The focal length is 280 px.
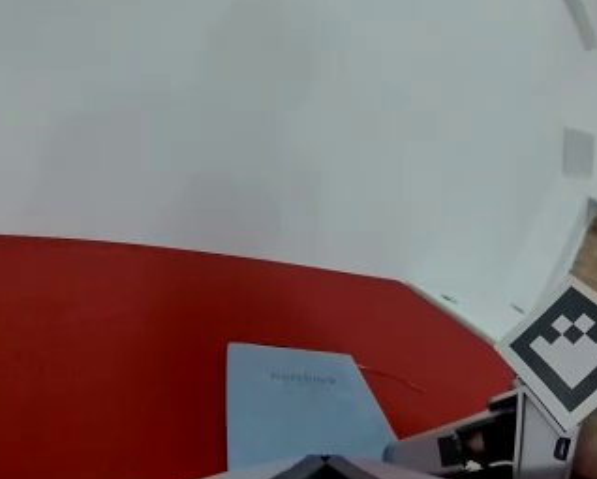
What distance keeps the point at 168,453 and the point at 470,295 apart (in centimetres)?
113.5

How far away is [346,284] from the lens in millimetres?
631

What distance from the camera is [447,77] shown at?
69.0cm

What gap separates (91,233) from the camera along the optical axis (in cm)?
46.6

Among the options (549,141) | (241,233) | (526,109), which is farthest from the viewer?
(549,141)

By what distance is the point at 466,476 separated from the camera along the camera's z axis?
114 millimetres

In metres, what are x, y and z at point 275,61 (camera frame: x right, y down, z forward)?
(-0.047, -0.338, 0.524)

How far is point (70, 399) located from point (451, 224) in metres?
0.986

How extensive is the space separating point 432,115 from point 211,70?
0.539m

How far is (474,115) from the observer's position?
76.7 cm

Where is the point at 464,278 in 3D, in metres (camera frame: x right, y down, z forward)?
(0.644, 0.127, 0.992)

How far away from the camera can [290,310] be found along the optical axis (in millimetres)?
416

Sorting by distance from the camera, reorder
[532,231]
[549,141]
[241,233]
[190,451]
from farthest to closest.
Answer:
[532,231] → [549,141] → [241,233] → [190,451]

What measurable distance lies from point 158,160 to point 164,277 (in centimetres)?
21.6

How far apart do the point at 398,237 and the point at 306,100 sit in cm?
43.3

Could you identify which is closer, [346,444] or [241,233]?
[346,444]

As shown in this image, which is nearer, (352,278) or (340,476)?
(340,476)

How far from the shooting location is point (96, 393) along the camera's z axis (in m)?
0.177

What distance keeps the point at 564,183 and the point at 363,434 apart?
162.2 cm

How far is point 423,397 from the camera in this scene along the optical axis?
287mm

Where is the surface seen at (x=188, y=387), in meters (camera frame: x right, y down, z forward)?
(-0.099, 0.123, 0.214)

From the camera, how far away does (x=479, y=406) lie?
0.967 feet

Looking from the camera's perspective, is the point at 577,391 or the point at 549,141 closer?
the point at 577,391
